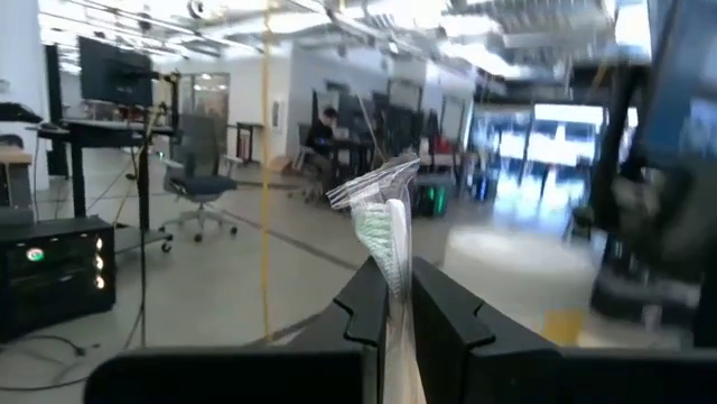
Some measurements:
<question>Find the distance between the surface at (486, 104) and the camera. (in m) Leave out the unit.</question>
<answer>4.97</answer>
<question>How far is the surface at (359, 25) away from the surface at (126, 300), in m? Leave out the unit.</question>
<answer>4.44</answer>
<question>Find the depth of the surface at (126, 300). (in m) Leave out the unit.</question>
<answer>2.07</answer>
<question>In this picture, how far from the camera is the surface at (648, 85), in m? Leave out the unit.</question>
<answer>0.77</answer>
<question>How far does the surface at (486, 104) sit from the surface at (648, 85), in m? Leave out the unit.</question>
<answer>4.48</answer>
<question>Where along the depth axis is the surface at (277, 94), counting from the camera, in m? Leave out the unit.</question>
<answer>5.74</answer>
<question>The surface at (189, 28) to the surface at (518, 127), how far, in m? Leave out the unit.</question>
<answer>4.75</answer>
